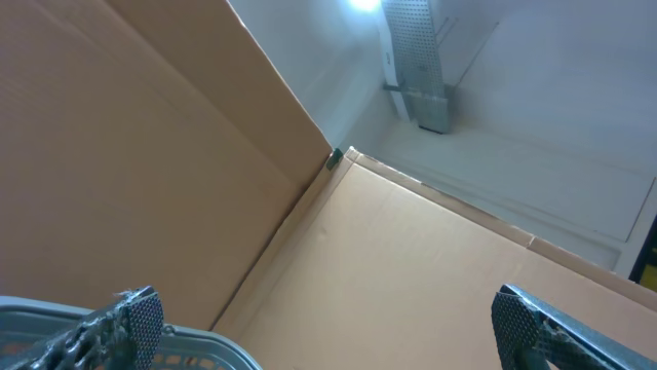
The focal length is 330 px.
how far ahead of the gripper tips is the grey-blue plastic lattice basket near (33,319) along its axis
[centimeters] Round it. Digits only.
19

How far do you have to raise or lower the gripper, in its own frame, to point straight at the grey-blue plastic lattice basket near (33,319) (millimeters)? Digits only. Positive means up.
-221

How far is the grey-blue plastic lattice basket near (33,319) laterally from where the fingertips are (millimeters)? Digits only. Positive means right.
-328

